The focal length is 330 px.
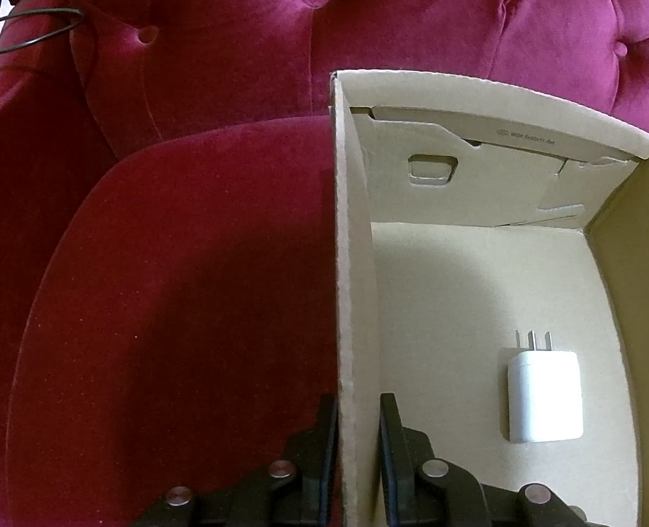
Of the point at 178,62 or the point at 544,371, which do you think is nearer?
the point at 544,371

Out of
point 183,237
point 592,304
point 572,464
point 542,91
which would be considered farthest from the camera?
point 542,91

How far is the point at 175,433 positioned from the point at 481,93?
0.25m

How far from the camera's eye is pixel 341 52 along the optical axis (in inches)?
11.16

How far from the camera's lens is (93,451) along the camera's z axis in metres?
0.16

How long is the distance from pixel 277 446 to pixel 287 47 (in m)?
0.34

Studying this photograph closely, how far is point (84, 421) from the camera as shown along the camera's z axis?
16.8cm

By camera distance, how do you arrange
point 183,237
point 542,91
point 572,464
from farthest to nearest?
point 542,91
point 183,237
point 572,464

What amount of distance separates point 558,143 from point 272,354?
0.698 feet

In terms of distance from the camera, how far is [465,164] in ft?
0.60

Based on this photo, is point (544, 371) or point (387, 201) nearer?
point (544, 371)

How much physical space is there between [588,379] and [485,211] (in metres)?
0.14

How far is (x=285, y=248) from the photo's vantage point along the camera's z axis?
23.0 cm

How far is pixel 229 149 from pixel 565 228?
1.021 feet

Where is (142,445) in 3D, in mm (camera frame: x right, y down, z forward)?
(-114, 104, 158)

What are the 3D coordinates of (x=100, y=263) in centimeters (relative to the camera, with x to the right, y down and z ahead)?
(-19.4, -0.8, 24.3)

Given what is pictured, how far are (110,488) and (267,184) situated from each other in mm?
255

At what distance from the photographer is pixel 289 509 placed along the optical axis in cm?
6.0

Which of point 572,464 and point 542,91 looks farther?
point 542,91

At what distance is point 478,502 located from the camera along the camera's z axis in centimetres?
5.3

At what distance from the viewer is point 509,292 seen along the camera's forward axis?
19.6 cm

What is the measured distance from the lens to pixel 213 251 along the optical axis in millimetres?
235

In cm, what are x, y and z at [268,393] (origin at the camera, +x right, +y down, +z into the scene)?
(-3.2, 7.1, 17.3)
